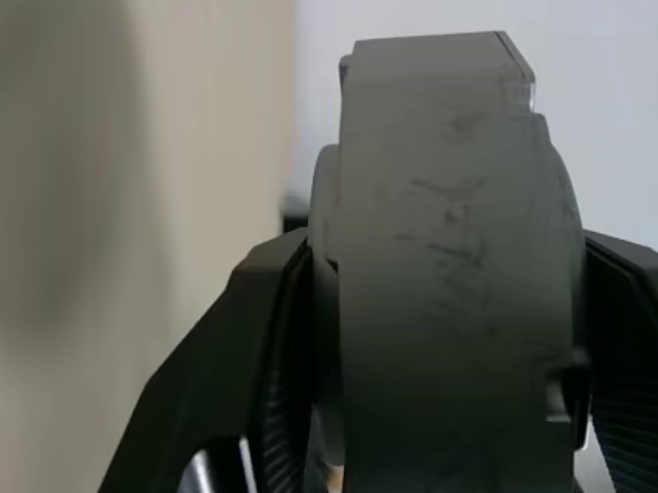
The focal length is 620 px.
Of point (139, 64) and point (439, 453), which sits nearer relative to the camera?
point (439, 453)

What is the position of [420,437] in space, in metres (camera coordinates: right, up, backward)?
(0.011, -0.024, -0.077)

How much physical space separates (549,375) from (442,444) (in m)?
0.016

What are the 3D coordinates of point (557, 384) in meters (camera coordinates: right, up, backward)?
(0.028, -0.017, -0.074)

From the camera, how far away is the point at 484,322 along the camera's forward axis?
7.5 centimetres

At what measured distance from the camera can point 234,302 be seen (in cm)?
7.7

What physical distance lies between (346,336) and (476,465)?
0.075 feet

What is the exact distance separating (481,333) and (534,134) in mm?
33

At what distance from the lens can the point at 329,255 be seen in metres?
0.080

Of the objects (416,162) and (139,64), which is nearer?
(416,162)

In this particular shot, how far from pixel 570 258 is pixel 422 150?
2.6cm

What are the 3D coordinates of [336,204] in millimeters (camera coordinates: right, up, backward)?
(1, 6, -83)

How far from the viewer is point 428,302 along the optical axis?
0.076 m

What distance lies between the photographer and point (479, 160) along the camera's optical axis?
0.277 feet

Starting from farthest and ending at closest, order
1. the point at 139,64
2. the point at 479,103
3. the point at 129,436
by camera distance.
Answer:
the point at 139,64
the point at 479,103
the point at 129,436

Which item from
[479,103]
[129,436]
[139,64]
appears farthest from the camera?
[139,64]

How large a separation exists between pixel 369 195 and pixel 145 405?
3.7cm

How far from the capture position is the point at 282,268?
8.4 centimetres

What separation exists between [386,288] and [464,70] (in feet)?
0.142

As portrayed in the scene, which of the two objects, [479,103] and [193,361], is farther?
[479,103]

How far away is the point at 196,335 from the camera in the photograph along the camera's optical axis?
72mm

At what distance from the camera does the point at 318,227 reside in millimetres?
86

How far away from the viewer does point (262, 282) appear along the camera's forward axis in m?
0.080
